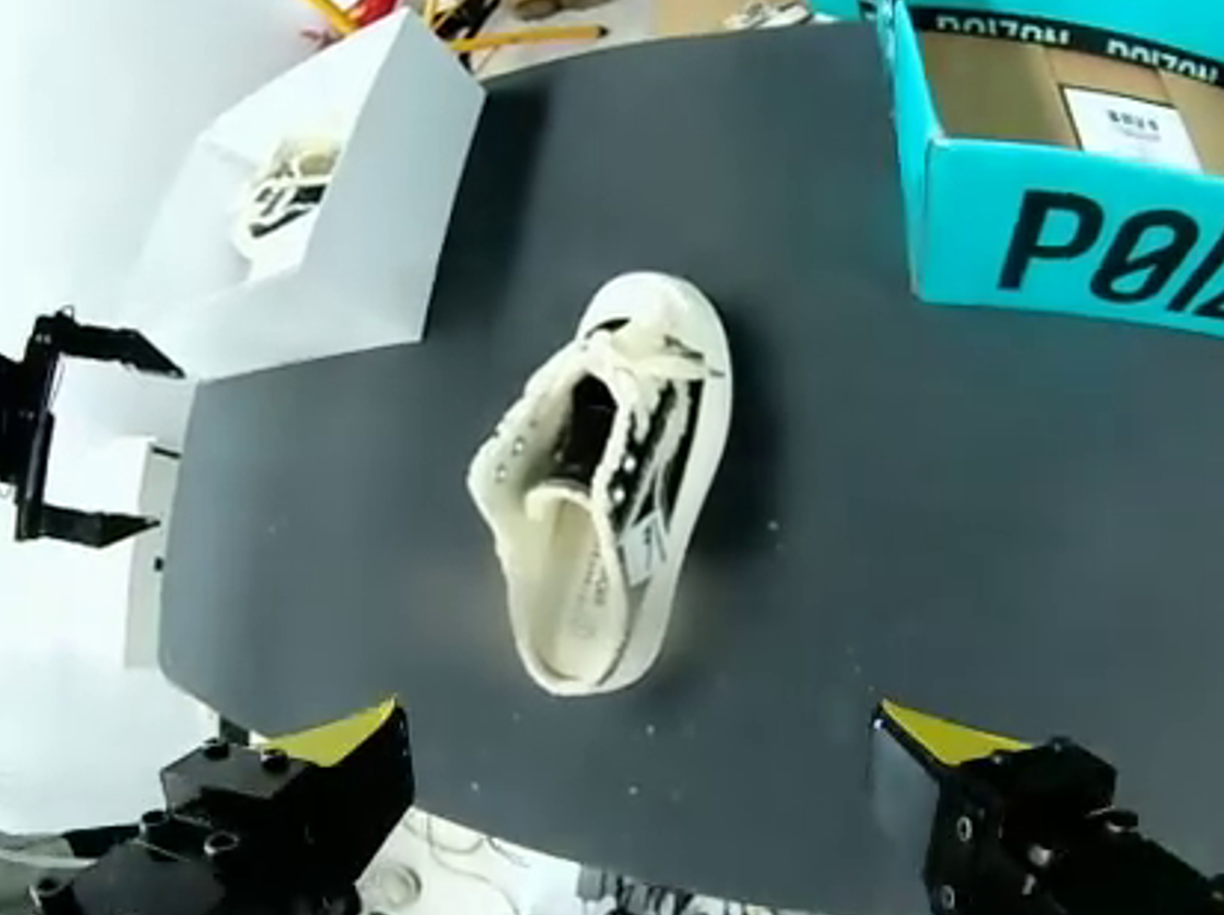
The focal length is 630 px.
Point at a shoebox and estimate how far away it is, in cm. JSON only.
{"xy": [386, 93], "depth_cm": 40.1}
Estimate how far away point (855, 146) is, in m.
0.386
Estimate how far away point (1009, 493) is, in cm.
31.9
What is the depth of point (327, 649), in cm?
47.1
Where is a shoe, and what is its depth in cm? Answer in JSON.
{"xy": [591, 478], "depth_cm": 32.7}
